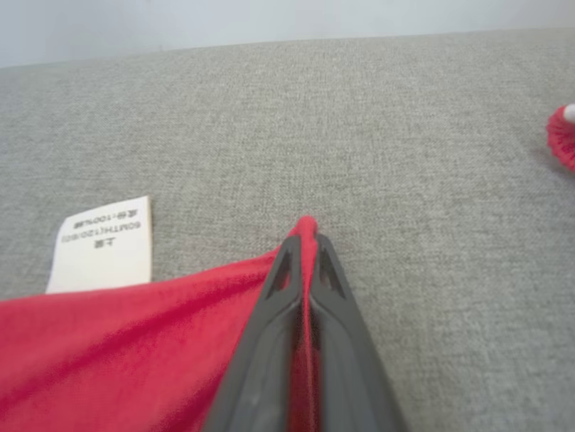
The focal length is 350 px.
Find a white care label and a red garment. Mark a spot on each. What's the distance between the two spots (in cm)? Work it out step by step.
White care label: at (101, 253), depth ≈ 10.1 cm
Red garment: at (64, 378), depth ≈ 8.6 cm
Difference across the image ≈ 3.1 cm
Depth difference = 10.1 − 8.6 = 1.5 cm
Total distance = √(difference across the image² + depth difference²) = √(3.1² + 1.5²) = 3.4 cm
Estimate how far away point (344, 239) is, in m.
0.099
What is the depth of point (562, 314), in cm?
8.2
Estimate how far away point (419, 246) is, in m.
0.096
